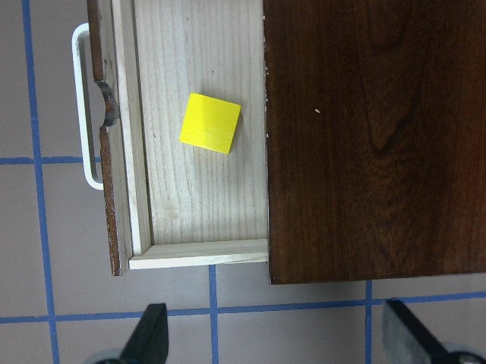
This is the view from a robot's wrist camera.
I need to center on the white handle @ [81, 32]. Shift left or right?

I'd say left.

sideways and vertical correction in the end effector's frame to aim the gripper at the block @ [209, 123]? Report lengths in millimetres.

Go 48 mm to the left and 95 mm up.

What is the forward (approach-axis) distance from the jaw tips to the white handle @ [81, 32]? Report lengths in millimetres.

Close to 205 mm.

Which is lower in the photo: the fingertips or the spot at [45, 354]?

The spot at [45, 354] is lower in the photo.

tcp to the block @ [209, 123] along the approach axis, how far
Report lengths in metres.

Roughly 0.194 m.

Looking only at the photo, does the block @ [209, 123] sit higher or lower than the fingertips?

The block @ [209, 123] is higher in the photo.

